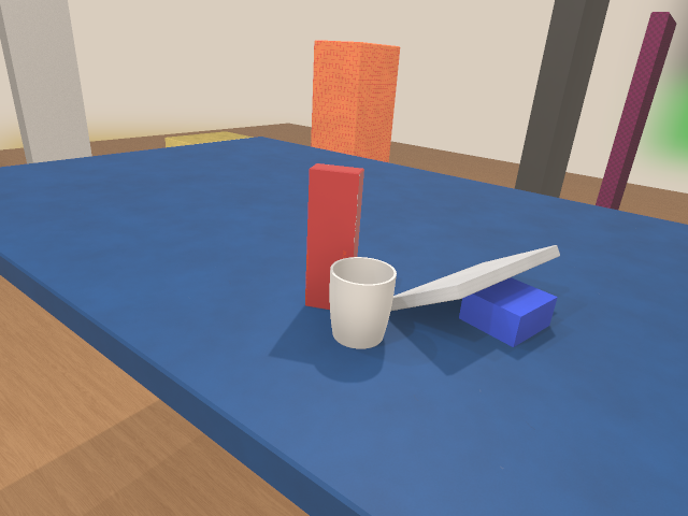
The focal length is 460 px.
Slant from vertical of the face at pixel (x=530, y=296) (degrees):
90
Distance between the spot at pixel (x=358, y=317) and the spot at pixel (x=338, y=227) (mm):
75
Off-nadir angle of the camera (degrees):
67
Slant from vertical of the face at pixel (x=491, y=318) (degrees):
0
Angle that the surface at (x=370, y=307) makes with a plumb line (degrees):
3
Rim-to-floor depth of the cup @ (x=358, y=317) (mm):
47
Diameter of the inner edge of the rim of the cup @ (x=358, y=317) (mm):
44
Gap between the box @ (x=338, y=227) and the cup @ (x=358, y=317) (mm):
7
